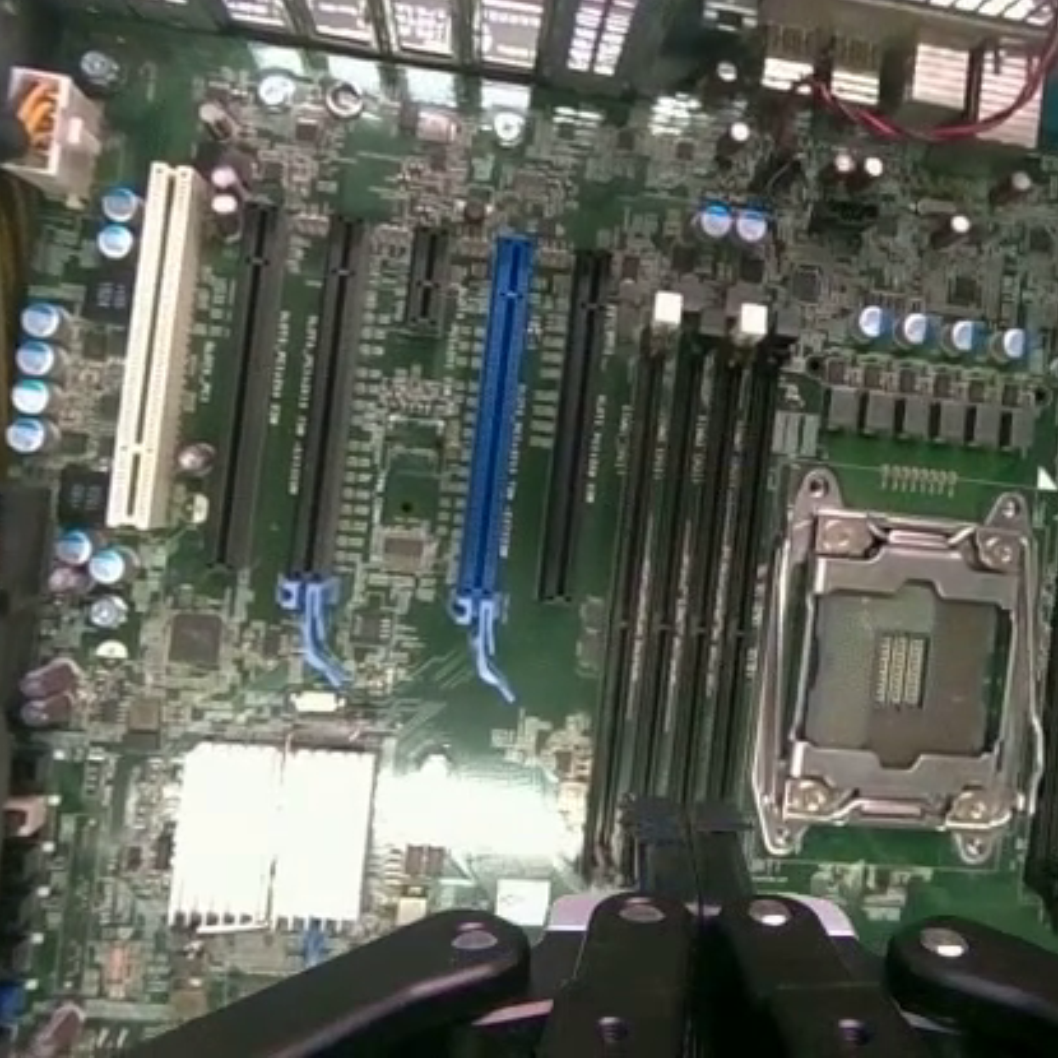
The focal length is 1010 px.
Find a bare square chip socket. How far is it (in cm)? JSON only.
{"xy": [898, 656], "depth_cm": 27.1}
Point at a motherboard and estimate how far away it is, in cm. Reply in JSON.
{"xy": [529, 460], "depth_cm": 25.8}
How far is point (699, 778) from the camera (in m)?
0.263
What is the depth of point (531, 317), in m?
0.259
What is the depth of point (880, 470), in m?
0.272
